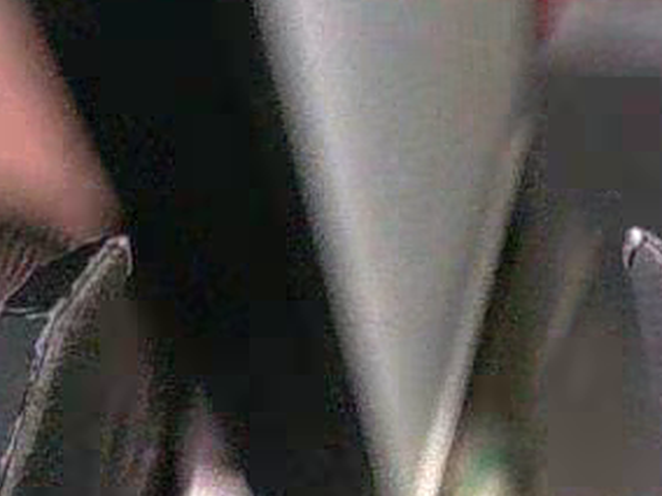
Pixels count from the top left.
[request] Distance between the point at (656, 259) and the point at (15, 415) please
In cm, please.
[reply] 6.5 centimeters
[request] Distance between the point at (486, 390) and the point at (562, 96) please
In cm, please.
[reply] 45.9 centimeters
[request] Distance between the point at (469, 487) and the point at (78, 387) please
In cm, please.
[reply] 88.3 centimeters
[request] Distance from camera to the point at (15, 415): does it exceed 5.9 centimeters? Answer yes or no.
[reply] yes
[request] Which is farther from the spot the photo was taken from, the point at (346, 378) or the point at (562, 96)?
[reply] the point at (346, 378)
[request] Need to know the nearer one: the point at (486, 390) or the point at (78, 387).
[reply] the point at (78, 387)
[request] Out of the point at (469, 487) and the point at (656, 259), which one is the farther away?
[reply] the point at (469, 487)
